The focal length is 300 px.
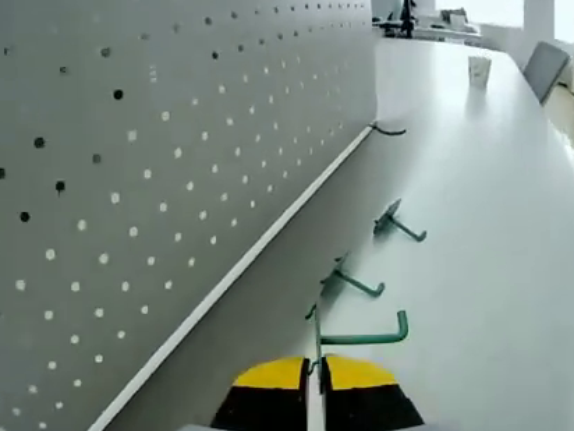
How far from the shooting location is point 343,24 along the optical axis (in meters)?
0.30

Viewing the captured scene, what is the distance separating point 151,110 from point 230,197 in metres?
0.10

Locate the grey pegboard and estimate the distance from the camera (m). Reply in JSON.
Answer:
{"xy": [138, 156], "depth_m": 0.156}

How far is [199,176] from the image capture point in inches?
7.88

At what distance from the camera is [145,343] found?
7.35 inches

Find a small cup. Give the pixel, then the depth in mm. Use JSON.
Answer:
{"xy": [477, 70], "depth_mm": 595}

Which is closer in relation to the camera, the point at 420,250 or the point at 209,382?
the point at 209,382

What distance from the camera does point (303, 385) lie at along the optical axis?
81 mm

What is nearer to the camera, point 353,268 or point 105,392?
point 105,392

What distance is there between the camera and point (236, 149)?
22.4 cm

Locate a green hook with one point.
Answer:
[364, 338]

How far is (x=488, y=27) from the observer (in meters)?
2.32

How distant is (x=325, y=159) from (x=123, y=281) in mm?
264

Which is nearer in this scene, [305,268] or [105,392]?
[105,392]

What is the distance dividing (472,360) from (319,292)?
13.2 centimetres

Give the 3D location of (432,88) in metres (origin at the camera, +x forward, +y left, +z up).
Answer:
(0.613, -0.351, 0.314)

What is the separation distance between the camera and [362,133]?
1.422ft

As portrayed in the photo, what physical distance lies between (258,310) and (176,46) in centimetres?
19.9

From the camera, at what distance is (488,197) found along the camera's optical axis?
0.924 ft

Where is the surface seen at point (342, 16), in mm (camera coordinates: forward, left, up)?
(294, -62, 242)
